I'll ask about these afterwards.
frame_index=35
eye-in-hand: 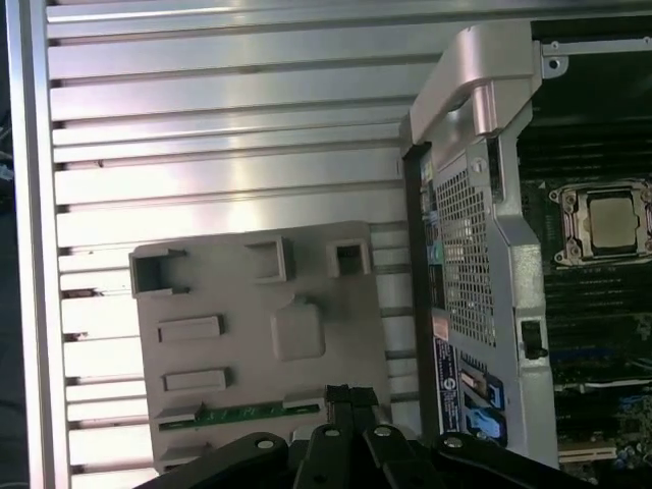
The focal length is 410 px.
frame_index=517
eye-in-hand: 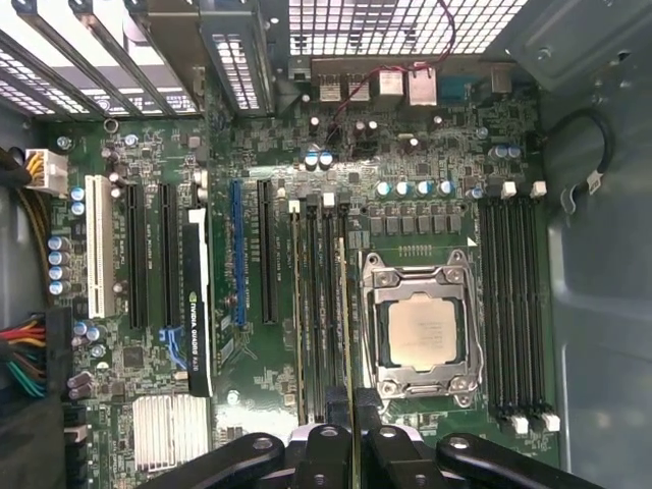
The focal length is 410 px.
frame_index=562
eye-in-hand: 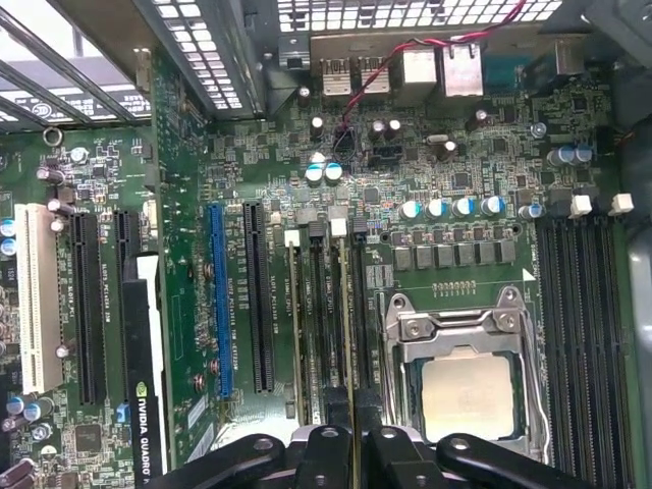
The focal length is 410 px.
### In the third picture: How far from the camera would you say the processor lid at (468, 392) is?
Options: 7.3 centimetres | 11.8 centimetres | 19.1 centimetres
19.1 centimetres

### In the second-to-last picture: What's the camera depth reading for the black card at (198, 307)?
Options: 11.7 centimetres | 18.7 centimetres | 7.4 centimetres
18.7 centimetres

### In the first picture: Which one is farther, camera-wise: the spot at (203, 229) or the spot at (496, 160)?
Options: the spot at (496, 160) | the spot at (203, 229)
the spot at (203, 229)

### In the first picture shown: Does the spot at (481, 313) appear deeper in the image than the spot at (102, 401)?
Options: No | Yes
No

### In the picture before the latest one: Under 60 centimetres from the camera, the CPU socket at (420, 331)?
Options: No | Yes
Yes

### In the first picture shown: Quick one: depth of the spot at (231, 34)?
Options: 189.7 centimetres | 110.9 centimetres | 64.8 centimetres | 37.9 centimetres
37.9 centimetres

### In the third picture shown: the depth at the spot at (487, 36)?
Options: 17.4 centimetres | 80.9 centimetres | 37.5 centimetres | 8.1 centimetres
17.4 centimetres

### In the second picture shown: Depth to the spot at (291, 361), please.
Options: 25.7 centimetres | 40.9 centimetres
25.7 centimetres

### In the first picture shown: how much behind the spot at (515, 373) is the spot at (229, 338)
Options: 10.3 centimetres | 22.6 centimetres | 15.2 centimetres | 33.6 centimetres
15.2 centimetres

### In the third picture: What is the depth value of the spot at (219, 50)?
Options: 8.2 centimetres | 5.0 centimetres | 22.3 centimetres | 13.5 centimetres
13.5 centimetres

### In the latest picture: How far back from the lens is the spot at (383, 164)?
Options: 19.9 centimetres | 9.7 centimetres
19.9 centimetres

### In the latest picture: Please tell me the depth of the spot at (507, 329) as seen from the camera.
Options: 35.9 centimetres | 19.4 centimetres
19.4 centimetres

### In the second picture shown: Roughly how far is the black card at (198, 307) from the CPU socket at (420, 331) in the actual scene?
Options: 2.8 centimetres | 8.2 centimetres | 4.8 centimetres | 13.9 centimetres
13.9 centimetres

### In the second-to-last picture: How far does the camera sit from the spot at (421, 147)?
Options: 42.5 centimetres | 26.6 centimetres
26.6 centimetres

